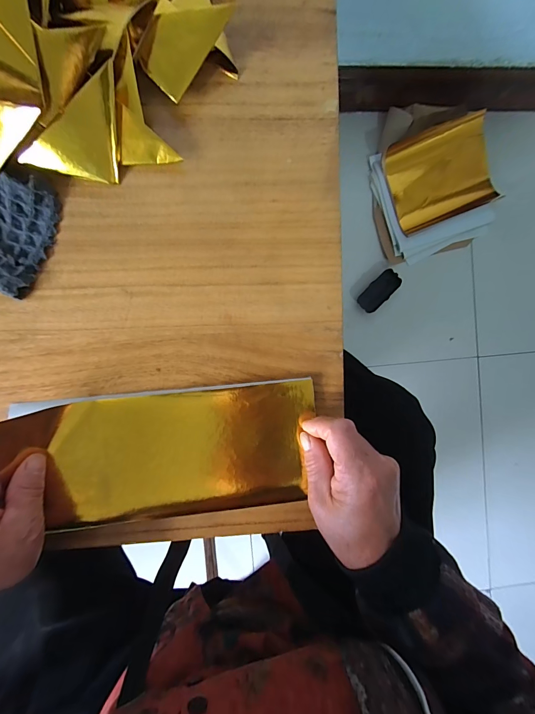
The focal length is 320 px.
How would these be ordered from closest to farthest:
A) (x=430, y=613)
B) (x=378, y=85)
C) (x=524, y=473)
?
(x=430, y=613) < (x=378, y=85) < (x=524, y=473)

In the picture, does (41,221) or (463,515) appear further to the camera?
(463,515)

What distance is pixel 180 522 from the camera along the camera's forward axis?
27.6 centimetres

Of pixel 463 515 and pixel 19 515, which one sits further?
pixel 463 515

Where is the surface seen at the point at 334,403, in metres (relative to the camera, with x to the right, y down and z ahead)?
(0.060, 0.042, 0.282)

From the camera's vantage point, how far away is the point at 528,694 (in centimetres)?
22.3

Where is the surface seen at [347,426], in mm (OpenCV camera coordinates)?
(58, 50, 228)

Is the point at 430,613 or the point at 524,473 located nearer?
the point at 430,613

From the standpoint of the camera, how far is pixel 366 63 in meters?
0.60

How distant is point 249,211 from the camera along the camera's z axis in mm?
271

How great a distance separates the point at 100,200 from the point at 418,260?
0.71m

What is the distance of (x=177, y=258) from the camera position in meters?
0.27

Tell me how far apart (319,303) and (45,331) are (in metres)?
0.23

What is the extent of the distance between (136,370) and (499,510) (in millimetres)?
1665

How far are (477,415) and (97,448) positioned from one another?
862 mm

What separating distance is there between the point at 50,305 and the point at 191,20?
0.786ft

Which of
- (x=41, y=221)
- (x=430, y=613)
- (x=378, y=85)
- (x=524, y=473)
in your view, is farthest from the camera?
(x=524, y=473)

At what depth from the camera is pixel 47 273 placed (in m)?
0.26

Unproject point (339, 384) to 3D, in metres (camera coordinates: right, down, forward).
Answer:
(0.064, 0.024, 0.281)

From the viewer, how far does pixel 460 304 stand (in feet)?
2.49

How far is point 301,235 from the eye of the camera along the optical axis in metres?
0.27

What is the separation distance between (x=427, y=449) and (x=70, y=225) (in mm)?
398

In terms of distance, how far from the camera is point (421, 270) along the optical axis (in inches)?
29.62
